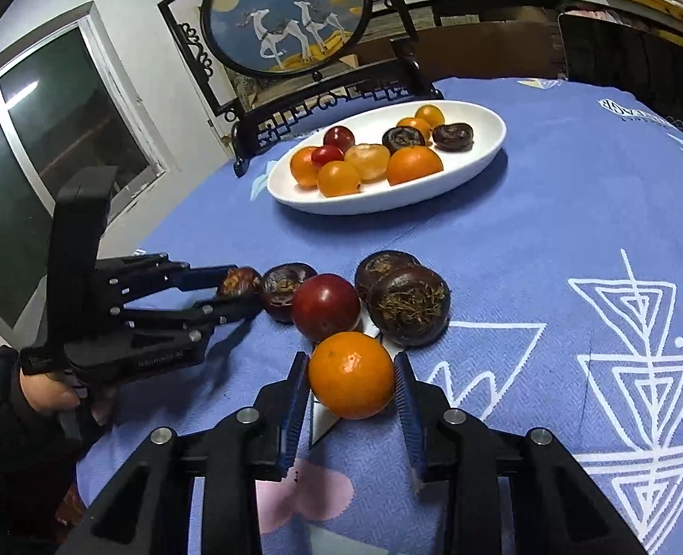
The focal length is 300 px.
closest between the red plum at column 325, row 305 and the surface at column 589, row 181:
the red plum at column 325, row 305
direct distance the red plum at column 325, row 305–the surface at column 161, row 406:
15.5 centimeters
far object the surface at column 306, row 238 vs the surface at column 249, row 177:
the surface at column 249, row 177
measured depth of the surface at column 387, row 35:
93.1 centimeters
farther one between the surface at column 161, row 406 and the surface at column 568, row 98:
the surface at column 568, row 98
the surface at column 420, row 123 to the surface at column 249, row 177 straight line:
29.9 centimeters
